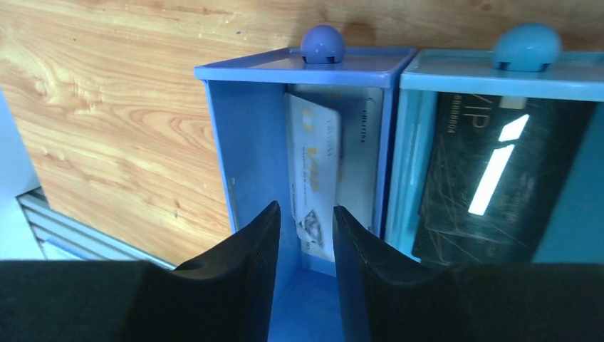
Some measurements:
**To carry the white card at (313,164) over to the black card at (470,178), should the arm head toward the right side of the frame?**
yes

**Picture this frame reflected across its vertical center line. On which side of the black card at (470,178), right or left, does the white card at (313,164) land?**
right

